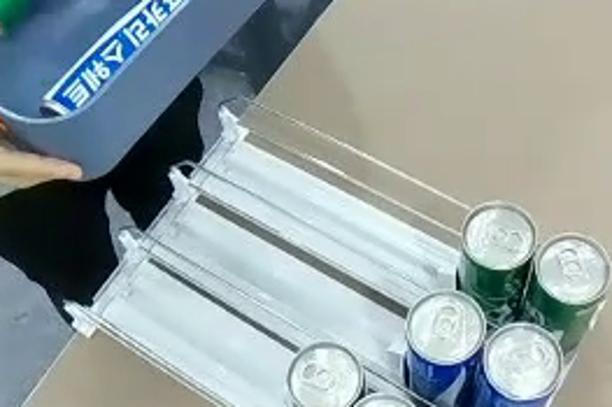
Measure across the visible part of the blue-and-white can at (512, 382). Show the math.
Real size ≈ 4.9 cm
Edge pixels: (479, 364), (547, 401)
Size in pixels = √((547 - 479)² + (401 - 364)²) = 77 px
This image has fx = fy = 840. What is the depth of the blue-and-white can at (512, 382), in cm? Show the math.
Depth = focal length × real size / size in pixels = 840 × 4.9 / 77 = 53.5 cm
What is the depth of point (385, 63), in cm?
79.4
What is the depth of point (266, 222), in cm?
73.7
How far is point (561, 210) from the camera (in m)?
0.70
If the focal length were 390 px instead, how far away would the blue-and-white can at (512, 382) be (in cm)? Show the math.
Depth = focal length × real size / size in pixels = 390 × 4.9 / 77 = 24.8 cm
